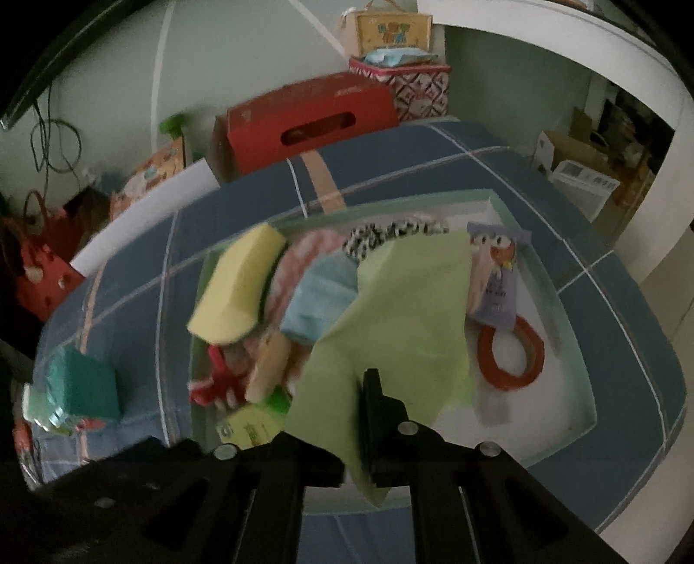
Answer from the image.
**Question:** Tell me the distance between the camera and the green cloth at (404,321).
**Answer:** 14.2 centimeters from the camera.

**Question:** Tell me the distance between the camera and the tray at (573,349).
**Answer:** 15.2 centimeters from the camera.

**Question:** Tell me the distance between the camera and pixel (550,444).
**Answer:** 14.2 centimeters from the camera.

